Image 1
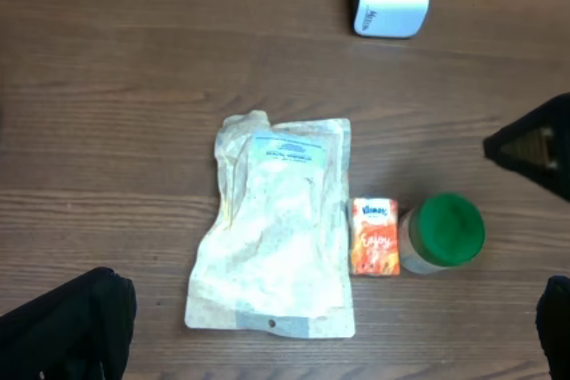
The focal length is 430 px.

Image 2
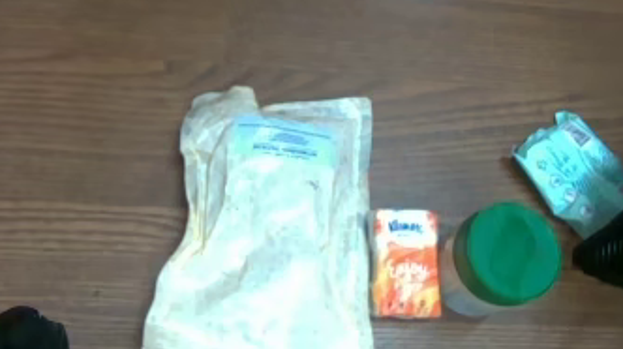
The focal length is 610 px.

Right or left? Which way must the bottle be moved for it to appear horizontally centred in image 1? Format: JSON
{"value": "left"}
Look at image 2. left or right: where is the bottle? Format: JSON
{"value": "right"}
